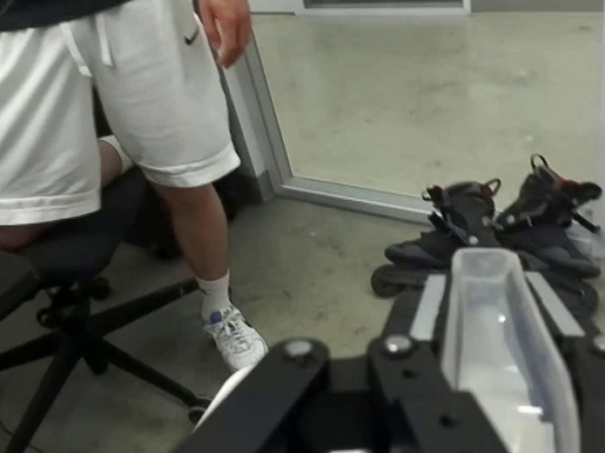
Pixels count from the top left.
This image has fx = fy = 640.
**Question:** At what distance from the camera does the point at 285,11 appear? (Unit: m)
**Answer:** about 4.045 meters

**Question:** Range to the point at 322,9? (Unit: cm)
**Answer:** about 397.1 centimeters

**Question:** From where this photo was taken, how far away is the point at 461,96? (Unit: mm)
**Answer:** about 2601 millimeters

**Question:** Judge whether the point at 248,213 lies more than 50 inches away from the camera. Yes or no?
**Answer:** yes

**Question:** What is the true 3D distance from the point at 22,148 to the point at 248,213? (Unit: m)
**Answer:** about 1.161 meters

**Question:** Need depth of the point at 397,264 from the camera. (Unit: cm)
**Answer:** about 171.6 centimeters

